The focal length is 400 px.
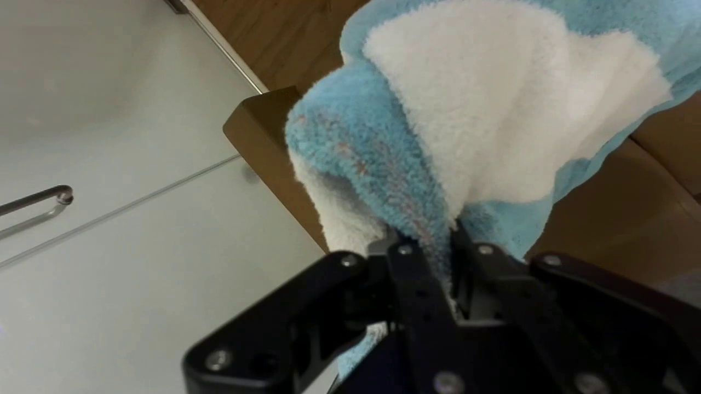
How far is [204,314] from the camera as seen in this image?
3.506 ft

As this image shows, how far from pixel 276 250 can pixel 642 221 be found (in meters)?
0.99

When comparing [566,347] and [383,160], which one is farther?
[383,160]

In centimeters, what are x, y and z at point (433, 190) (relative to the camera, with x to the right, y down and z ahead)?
(2.8, -0.3, 14.0)

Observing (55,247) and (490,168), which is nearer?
(490,168)

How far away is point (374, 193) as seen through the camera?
0.447 feet

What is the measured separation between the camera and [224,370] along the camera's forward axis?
81mm

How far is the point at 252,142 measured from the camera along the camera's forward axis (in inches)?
37.89

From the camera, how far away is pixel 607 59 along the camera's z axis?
156 mm

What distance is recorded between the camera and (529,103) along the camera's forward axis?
6.00 inches

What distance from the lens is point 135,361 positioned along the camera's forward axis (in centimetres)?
91.7

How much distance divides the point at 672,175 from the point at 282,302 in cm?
75.4

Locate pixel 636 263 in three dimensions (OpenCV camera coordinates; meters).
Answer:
(0.444, 0.103, 0.632)

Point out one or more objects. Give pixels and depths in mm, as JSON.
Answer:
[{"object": "metal handle", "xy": [42, 196], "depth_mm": 897}, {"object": "cloth", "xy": [493, 98], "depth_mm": 145}]

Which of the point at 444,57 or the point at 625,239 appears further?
the point at 625,239

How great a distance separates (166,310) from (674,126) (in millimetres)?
1114

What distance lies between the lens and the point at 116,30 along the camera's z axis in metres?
1.38
